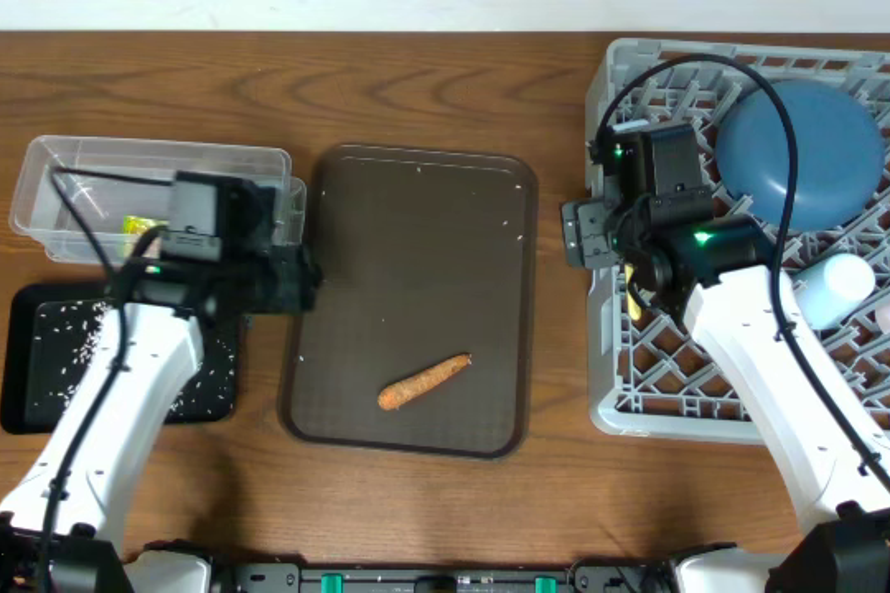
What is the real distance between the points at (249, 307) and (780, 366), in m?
0.44
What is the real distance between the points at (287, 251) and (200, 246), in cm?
12.0
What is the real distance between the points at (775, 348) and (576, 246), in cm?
28.2
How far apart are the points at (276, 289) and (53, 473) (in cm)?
31.7
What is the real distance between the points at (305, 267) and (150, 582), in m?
0.31
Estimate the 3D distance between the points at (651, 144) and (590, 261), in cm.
17.1
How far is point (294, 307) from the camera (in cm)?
71.9
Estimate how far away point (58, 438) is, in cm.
46.0
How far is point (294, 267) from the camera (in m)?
0.72
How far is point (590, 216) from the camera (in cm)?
71.5
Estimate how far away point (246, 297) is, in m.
0.68
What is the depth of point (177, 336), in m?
0.53
